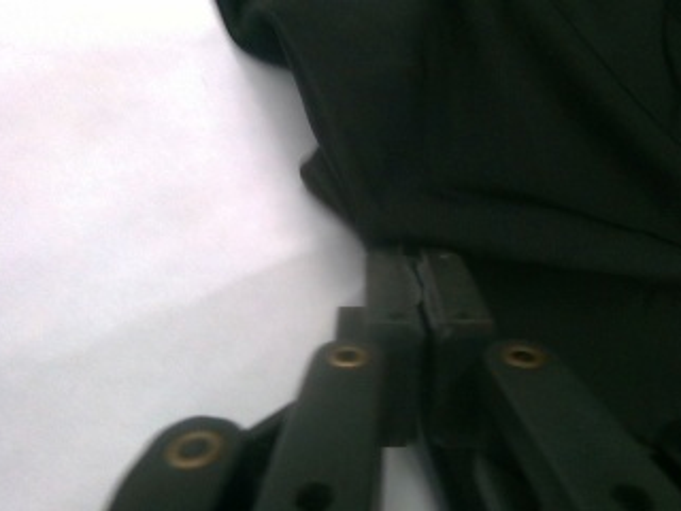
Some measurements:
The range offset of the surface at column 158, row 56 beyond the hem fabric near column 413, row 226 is 2.2cm.
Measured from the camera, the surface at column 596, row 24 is 17.3cm away.
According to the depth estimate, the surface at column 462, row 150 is 12.1cm from the camera.
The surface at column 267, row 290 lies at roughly 11.0cm from the camera.
